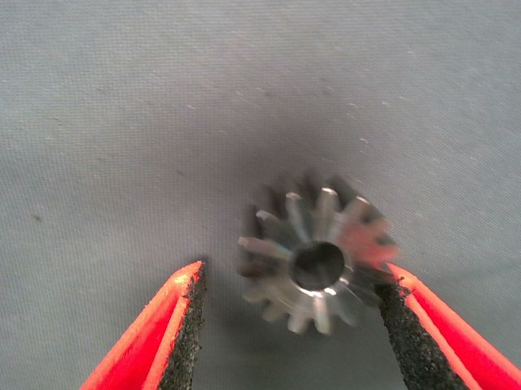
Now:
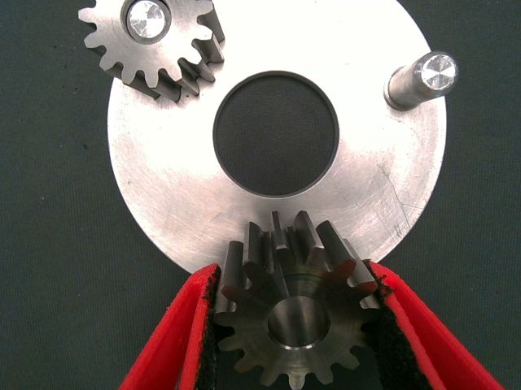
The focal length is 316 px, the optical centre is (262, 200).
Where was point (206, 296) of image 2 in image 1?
on the gripper
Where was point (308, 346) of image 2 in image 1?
moved
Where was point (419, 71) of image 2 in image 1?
out of view
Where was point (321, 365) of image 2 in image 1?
on the gripper
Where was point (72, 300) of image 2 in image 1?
out of view
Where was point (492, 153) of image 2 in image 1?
out of view
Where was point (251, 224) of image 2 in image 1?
on the gripper
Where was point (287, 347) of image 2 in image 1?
moved
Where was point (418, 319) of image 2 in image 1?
on the gripper
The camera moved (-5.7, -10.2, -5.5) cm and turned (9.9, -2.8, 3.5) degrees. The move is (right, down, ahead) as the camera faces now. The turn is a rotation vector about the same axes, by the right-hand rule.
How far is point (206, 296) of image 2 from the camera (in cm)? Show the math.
Same point in image 1: it moves with the camera, so can't triangulate
Depth by eye ≈ 7.6 cm
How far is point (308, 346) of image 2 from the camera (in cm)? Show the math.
Same point in image 1: it moved, so can't triangulate
Depth by eye ≈ 8.0 cm
